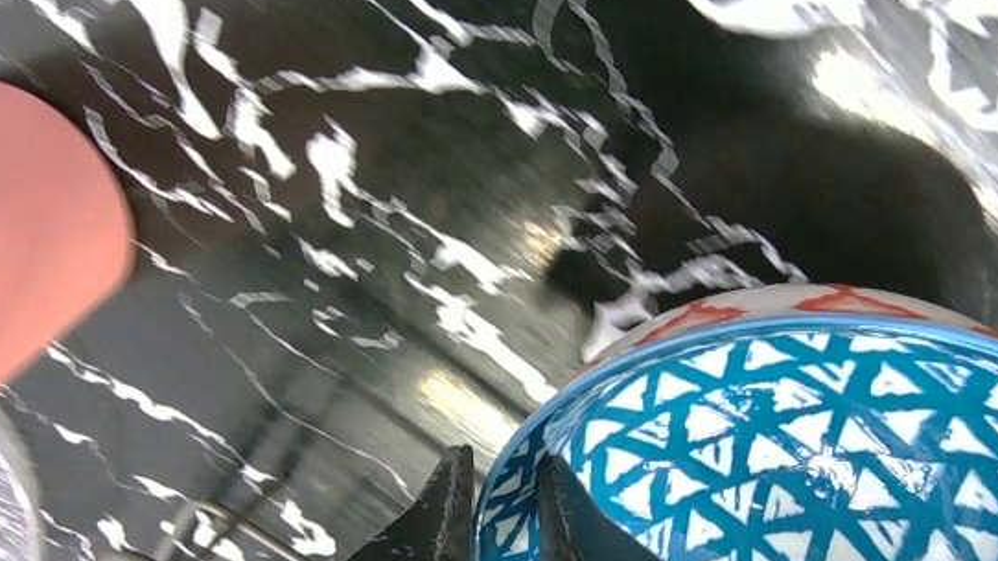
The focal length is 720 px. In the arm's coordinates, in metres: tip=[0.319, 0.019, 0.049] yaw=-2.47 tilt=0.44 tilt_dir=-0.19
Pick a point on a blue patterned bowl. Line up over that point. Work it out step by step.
Blue patterned bowl: pixel (818, 453)
Where the gripper would land: (508, 471)
Offset right in the image ≈ 0.062 m
Offset up in the image ≈ -0.001 m
Image right, in the arm's axes = (cos(yaw), sin(yaw)) = (cos(-2.47), sin(-2.47)) = (-0.783, -0.622)
Image up, in the arm's axes = (-sin(yaw), cos(yaw)) = (0.622, -0.783)
Move = offset right × image right + offset up × image up = 0.062 × (-0.783, -0.622) + (-0.001) × (0.622, -0.783) = (-0.049, -0.038) m
New position = tip + move = (0.319, 0.019) + (-0.049, -0.038) = (0.270, -0.019) m
Distance to move = √((-0.049)² + (-0.038)²) = 0.062 m
Already lined up (within 0.02 m)? 0.062 ≥ 0.02, so no
